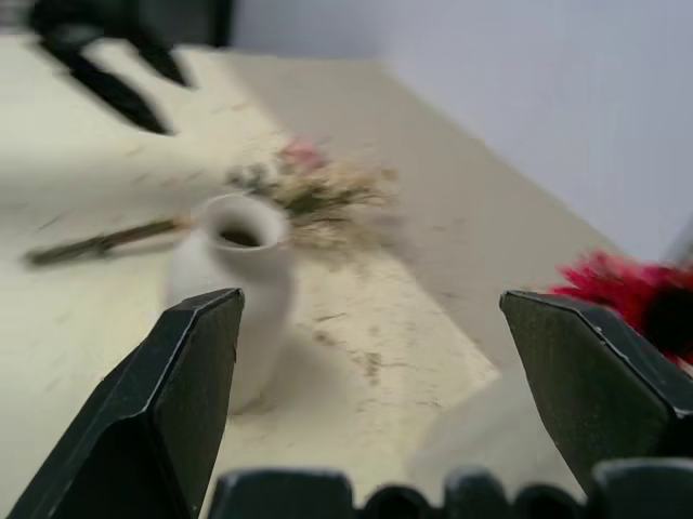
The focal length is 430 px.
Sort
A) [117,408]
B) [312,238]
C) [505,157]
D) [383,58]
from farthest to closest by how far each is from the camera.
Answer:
[383,58] → [505,157] → [312,238] → [117,408]

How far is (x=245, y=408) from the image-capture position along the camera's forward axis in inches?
11.73

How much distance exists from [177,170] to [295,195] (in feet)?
0.54

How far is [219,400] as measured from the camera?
8.4 centimetres

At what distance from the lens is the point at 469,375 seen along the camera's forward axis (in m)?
0.39

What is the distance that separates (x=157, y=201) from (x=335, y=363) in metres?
0.24

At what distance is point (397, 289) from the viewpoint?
441 mm

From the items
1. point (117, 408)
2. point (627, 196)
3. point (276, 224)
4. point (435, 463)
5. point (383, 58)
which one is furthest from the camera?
point (383, 58)

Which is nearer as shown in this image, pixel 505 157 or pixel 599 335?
pixel 599 335

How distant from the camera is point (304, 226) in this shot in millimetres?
418

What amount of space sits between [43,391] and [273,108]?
50.8cm

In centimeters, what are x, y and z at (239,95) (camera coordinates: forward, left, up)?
(65.2, 15.7, 25.0)

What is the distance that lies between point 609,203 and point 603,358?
70.1cm

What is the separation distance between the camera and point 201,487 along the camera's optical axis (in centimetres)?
7.1

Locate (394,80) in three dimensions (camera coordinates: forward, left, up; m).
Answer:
(0.936, -0.116, 0.392)

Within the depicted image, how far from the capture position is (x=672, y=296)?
7.25 inches

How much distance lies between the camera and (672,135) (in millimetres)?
580

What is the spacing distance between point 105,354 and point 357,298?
0.22m

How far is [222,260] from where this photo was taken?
0.22 metres

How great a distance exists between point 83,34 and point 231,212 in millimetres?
186

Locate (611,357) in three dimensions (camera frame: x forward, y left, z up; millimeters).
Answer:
(67, -43, -16)

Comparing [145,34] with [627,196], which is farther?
[627,196]
